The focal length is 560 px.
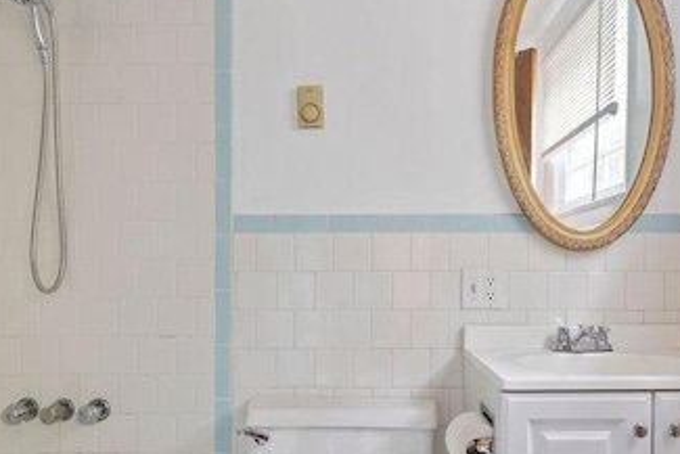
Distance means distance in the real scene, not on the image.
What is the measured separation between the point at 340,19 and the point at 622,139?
3.03 ft

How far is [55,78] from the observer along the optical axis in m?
1.75

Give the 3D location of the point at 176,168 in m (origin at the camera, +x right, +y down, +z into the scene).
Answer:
(-0.48, -0.16, 1.74)

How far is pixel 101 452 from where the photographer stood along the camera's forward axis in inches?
65.7

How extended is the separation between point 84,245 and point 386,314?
928mm

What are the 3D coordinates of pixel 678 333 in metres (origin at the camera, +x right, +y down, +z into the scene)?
(1.03, 0.33, 1.59)

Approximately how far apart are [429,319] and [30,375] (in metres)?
1.22

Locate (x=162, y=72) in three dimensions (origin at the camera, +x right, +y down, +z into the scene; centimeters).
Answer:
(-52, -45, 177)

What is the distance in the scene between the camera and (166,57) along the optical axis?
1771 millimetres

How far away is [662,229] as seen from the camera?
1.65 metres

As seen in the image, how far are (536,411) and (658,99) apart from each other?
1074 mm

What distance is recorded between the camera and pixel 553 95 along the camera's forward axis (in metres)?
1.66

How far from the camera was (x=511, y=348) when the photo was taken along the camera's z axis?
1.62 m

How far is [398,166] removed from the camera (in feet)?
5.62

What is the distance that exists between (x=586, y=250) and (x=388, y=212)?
612 mm

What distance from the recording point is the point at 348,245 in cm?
170

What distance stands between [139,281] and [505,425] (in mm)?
1147

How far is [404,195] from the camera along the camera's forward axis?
1.70 metres
